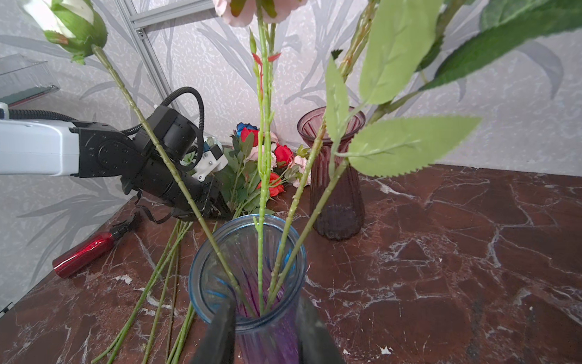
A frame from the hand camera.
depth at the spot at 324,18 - 20.0 inches
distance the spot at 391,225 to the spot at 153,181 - 16.8 inches
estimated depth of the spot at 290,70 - 23.8 inches
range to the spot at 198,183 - 16.1 inches
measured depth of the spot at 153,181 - 13.4 inches
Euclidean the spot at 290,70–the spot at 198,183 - 14.6 inches
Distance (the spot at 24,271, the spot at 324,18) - 36.0 inches
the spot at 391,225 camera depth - 18.8 inches
